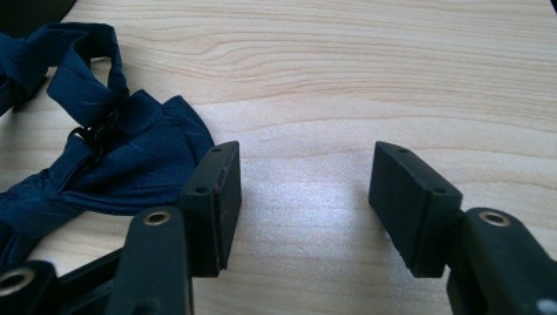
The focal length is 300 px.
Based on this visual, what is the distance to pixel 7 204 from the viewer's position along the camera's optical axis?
9.7 cm

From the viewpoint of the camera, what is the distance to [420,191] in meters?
0.070

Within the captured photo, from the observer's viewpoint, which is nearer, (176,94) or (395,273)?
(395,273)

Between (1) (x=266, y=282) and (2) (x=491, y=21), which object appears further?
(2) (x=491, y=21)

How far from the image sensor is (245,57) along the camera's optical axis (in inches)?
5.76

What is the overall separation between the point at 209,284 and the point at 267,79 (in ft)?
0.295

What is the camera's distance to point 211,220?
0.068 meters

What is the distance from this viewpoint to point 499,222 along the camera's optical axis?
64 mm

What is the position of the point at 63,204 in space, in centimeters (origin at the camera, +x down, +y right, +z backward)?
(1.6, -7.2, -10.1)

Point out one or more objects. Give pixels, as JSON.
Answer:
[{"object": "bow tie", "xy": [129, 171]}]

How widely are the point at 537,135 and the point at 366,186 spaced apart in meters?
0.081

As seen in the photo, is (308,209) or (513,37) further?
(513,37)

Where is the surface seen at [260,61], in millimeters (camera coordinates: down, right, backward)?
(-47, -9, -145)

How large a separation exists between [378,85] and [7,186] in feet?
0.520

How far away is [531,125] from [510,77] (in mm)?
28

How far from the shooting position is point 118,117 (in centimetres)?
11.3

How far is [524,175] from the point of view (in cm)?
11.8

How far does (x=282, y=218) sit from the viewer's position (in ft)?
0.361
